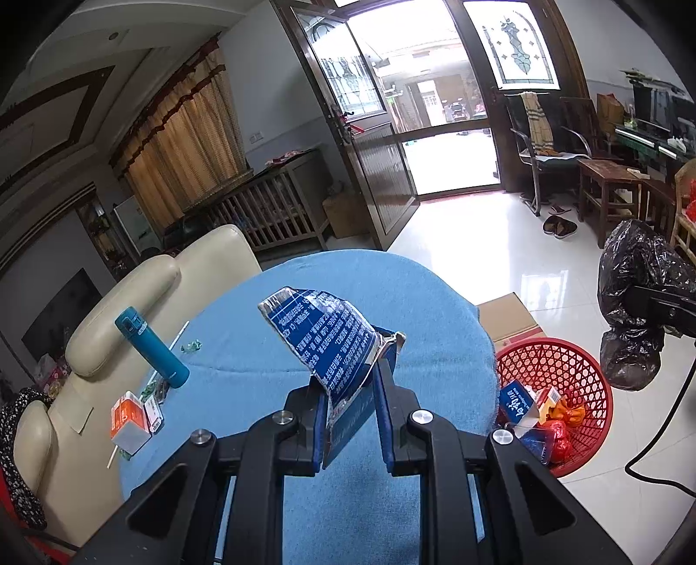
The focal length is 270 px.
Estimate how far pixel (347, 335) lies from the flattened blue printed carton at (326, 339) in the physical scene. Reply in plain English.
Roughly 1.2cm.
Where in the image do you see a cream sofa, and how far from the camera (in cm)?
(131, 300), 58.0cm
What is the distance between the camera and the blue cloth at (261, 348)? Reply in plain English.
The camera is 50.9cm from the blue cloth at (261, 348).
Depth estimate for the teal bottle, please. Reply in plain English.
The camera is 44.9cm from the teal bottle.
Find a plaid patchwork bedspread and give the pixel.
I can't answer that: there isn't a plaid patchwork bedspread in the photo.
